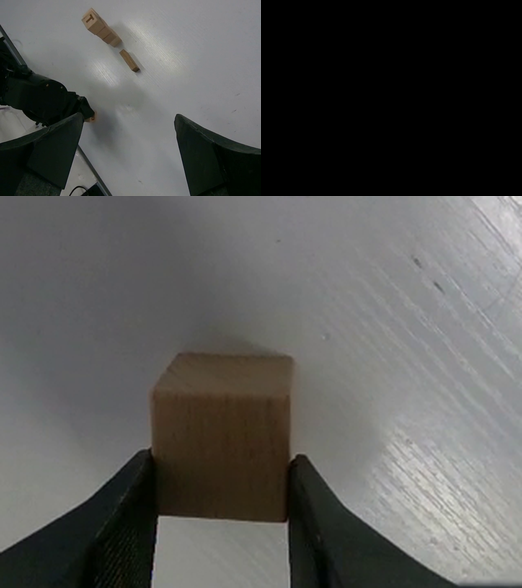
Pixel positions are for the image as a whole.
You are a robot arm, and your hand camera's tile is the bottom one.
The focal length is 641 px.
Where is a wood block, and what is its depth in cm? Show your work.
Position in the image: (222, 432)
Edges: (217, 518), (223, 353)
Apparent size = sqrt((223 - 217)^2 + (518 - 353)^2) = 165 px
Real size: about 3.9 cm
Distance from the camera = focal length * real size / apparent size = 641 * 3.9 / 165 = 15.2 cm
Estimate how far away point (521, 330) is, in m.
0.149
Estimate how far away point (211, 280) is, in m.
0.153
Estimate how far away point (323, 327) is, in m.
0.154
